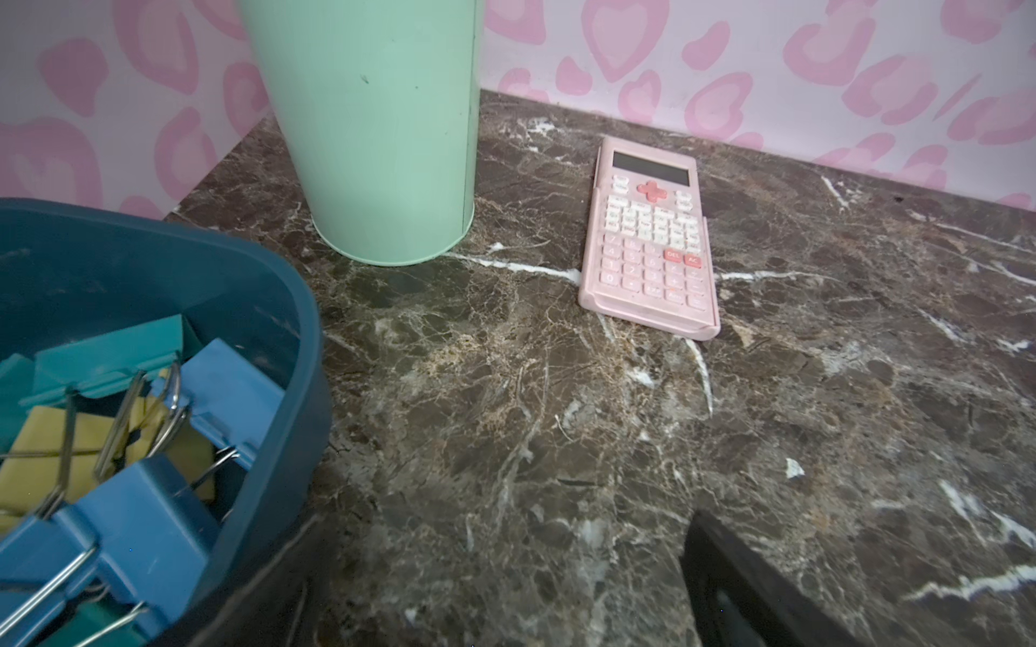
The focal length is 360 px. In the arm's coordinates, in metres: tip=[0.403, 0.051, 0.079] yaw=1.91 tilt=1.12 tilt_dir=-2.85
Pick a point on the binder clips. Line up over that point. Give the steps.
Binder clips: at (141, 404)
Where the gripper would land: (488, 559)
Gap right in the image ~ -0.144 m
Gap up in the image ~ 0.046 m
Image right, in the arm's axes = (cos(yaw), sin(yaw)) = (cos(1.91), sin(1.91)) = (-0.333, 0.943)
Image up, in the arm's axes = (-sin(yaw), cos(yaw)) = (-0.943, -0.333)
Move = gap right * image right + gap up * image up = -0.144 * (-0.333, 0.943) + 0.046 * (-0.943, -0.333) = (0.005, -0.151) m
Goal = tip + move = (0.403, 0.051) + (0.005, -0.151) = (0.408, -0.100) m
Distance to move = sqrt(0.005**2 + (-0.151)**2) = 0.151 m
Lined up before moving (within 0.02 m)? 0.151 >= 0.02, so no
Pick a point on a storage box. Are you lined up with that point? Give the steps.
Storage box: at (306, 358)
Where the gripper would land: (488, 559)
Gap right in the image ~ -0.063 m
Gap up in the image ~ 0.042 m
Image right, in the arm's axes = (cos(yaw), sin(yaw)) = (cos(1.91), sin(1.91)) = (-0.333, 0.943)
Image up, in the arm's axes = (-sin(yaw), cos(yaw)) = (-0.943, -0.333)
Move = gap right * image right + gap up * image up = -0.063 * (-0.333, 0.943) + 0.042 * (-0.943, -0.333) = (-0.019, -0.073) m
Goal = tip + move = (0.403, 0.051) + (-0.019, -0.073) = (0.384, -0.022) m
Distance to move = sqrt((-0.019)**2 + (-0.073)**2) = 0.075 m
Lined up (within 0.02 m)? 0.075 >= 0.02, so no
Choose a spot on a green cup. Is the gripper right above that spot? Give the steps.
Green cup: at (381, 139)
Where the gripper would land: (488, 559)
Gap right in the image ~ -0.056 m
Gap up in the image ~ 0.135 m
Image right, in the arm's axes = (cos(yaw), sin(yaw)) = (cos(1.91), sin(1.91)) = (-0.333, 0.943)
Image up, in the arm's axes = (-sin(yaw), cos(yaw)) = (-0.943, -0.333)
Move = gap right * image right + gap up * image up = -0.056 * (-0.333, 0.943) + 0.135 * (-0.943, -0.333) = (-0.109, -0.098) m
Goal = tip + move = (0.403, 0.051) + (-0.109, -0.098) = (0.294, -0.047) m
Distance to move = sqrt((-0.109)**2 + (-0.098)**2) = 0.147 m
Lined up (within 0.02 m)? 0.147 >= 0.02, so no
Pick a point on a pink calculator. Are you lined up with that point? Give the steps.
Pink calculator: at (651, 240)
Where the gripper would land: (488, 559)
Gap right in the image ~ 0.097 m
Gap up in the image ~ 0.164 m
Image right, in the arm's axes = (cos(yaw), sin(yaw)) = (cos(1.91), sin(1.91)) = (-0.333, 0.943)
Image up, in the arm's axes = (-sin(yaw), cos(yaw)) = (-0.943, -0.333)
Move = gap right * image right + gap up * image up = 0.097 * (-0.333, 0.943) + 0.164 * (-0.943, -0.333) = (-0.187, 0.037) m
Goal = tip + move = (0.403, 0.051) + (-0.187, 0.037) = (0.216, 0.088) m
Distance to move = sqrt((-0.187)**2 + 0.037**2) = 0.191 m
Lined up (within 0.02 m)? 0.191 >= 0.02, so no
